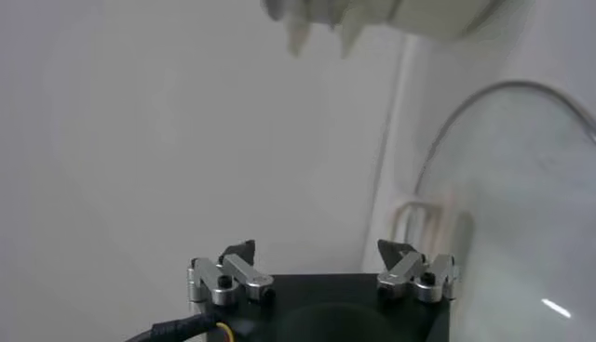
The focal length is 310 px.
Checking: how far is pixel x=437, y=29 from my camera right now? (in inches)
12.0 in
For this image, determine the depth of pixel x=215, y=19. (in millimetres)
633 mm
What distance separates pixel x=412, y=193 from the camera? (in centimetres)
42.8 cm
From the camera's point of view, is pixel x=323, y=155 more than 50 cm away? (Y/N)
Y
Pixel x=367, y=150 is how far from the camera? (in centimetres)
65.3 cm
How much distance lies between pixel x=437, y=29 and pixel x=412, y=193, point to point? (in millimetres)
213 mm
